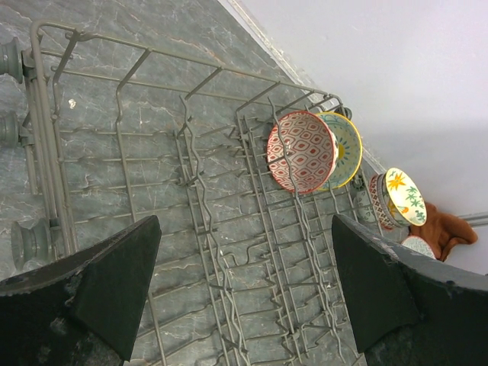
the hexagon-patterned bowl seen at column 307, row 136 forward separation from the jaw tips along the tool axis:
10 in
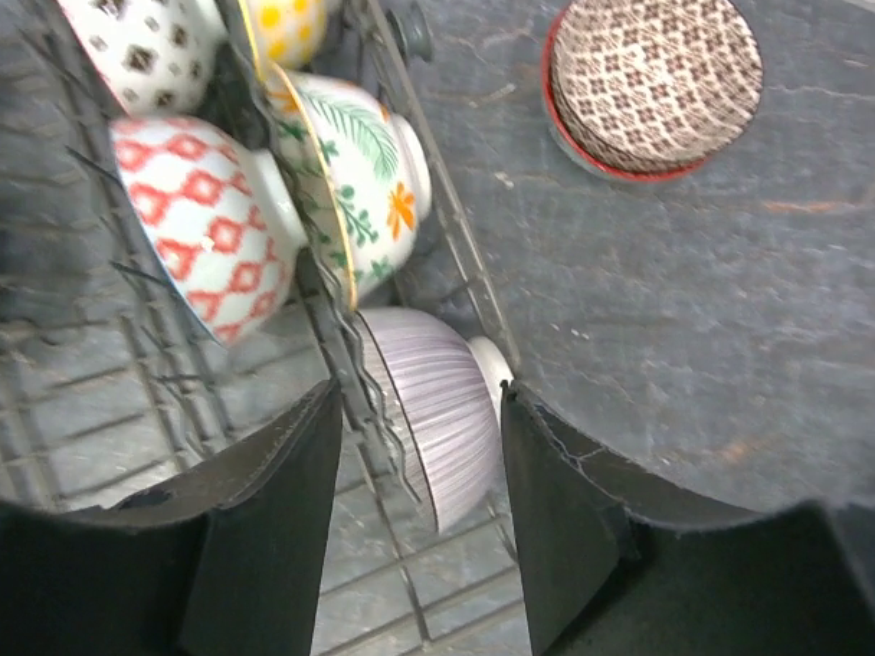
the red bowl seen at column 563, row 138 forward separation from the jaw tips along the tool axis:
8 in
